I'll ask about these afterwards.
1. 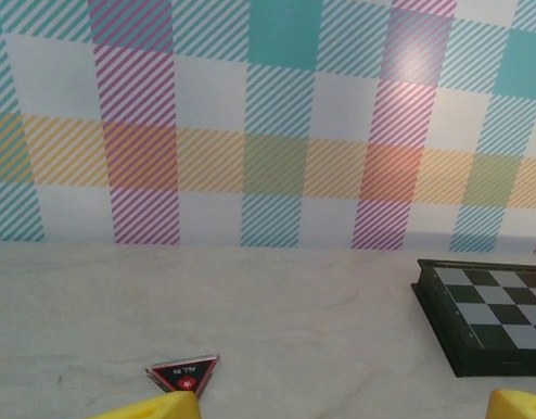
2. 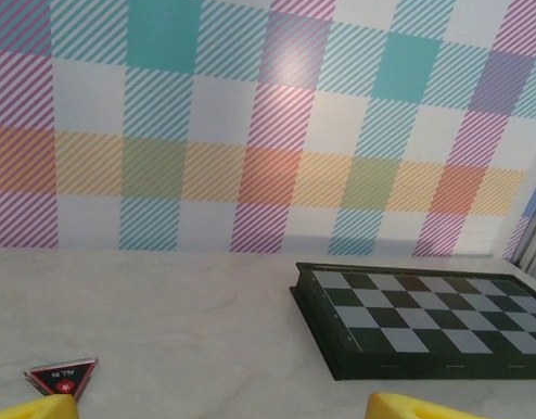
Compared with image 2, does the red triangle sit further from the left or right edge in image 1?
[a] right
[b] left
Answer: [b]
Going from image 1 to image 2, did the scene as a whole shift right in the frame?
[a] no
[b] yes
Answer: [a]
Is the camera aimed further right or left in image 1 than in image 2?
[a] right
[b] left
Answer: [b]
